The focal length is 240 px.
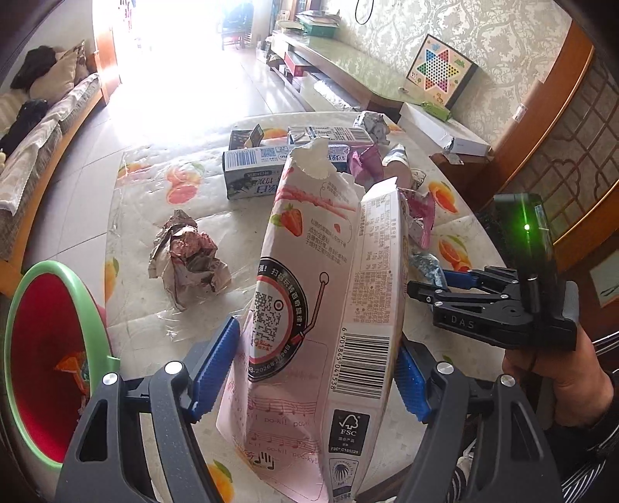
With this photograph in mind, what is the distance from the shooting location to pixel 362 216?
10.3cm

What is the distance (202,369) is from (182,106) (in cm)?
169.8

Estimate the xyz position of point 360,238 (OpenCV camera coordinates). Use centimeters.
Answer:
(2.2, -1.0, 9.9)

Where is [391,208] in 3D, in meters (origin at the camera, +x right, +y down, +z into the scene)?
(0.036, -0.023, 0.099)

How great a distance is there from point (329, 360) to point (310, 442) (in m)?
0.038

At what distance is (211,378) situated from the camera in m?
0.073

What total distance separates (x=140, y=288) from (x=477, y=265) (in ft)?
1.387

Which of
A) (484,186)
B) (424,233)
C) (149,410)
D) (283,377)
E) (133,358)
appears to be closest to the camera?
(149,410)

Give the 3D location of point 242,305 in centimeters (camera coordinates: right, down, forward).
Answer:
(-6.2, 4.1, 21.0)

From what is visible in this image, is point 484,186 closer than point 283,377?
No

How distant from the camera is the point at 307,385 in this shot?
0.084 metres

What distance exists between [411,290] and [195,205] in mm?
259

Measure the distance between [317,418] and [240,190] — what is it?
24.0cm

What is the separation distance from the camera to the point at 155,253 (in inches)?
6.72

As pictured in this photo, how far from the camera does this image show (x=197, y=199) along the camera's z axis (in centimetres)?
25.8

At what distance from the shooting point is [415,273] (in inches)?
9.91

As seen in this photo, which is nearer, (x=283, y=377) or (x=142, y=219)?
(x=283, y=377)

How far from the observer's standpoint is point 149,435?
0.132m

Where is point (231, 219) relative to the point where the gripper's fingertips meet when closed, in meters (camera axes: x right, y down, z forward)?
(-0.087, -0.080, 0.122)

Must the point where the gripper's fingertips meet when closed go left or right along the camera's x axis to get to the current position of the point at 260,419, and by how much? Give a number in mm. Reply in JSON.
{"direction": "left", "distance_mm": 19}

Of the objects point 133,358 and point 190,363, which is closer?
point 190,363

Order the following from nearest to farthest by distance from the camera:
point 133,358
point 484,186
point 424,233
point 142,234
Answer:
point 133,358 → point 142,234 → point 424,233 → point 484,186

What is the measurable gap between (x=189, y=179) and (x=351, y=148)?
0.707ft

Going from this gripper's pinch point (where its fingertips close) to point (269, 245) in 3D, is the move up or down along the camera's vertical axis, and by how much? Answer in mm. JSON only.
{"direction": "up", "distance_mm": 40}

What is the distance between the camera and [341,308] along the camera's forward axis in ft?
0.310

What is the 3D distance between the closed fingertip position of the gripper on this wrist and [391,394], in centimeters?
13.3

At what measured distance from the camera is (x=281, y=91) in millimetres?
1353
